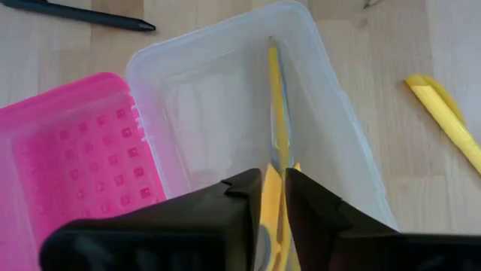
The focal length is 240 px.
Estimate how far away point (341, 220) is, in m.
0.06
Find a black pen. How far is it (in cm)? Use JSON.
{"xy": [98, 19], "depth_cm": 20.7}
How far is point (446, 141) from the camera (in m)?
0.19
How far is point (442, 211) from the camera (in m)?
0.18
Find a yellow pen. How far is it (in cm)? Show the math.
Position in the image: (437, 100)
Endpoints: (441, 127), (460, 113)
Apparent size = √((460 − 441)² + (127 − 113)²) = 24 px
True size ≈ 1.7 cm
Distance from the camera = focal length × true size ÷ apparent size = 240 × 1.7 ÷ 24 = 17.0 cm
